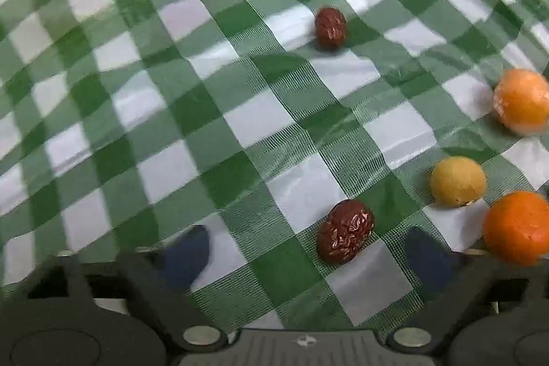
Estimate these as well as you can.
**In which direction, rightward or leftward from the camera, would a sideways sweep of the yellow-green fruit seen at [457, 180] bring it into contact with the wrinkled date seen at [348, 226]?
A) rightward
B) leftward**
B)

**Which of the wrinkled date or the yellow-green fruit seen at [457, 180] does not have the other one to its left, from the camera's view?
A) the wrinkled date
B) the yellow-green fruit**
A)

